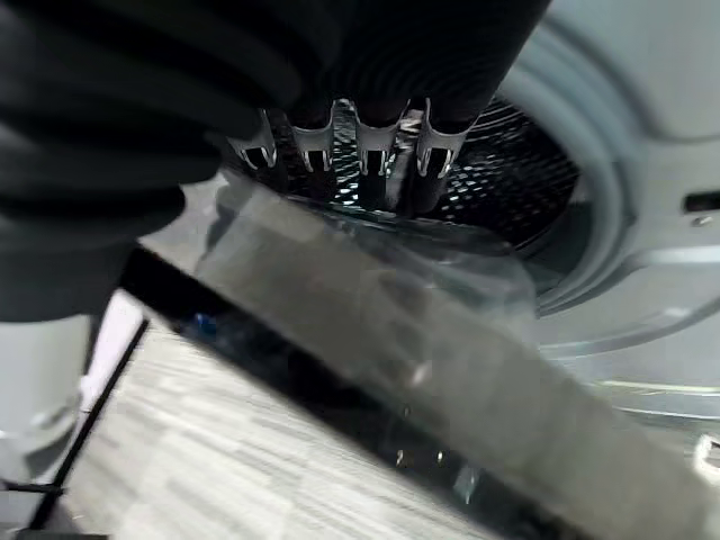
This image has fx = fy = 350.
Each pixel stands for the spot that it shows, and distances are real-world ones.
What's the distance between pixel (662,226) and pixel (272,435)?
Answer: ~0.705 metres
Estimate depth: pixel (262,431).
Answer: ~0.748 metres
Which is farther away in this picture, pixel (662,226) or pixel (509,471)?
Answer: pixel (662,226)
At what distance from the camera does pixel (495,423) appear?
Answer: ~0.120 metres
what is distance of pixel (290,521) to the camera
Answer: ~0.609 metres
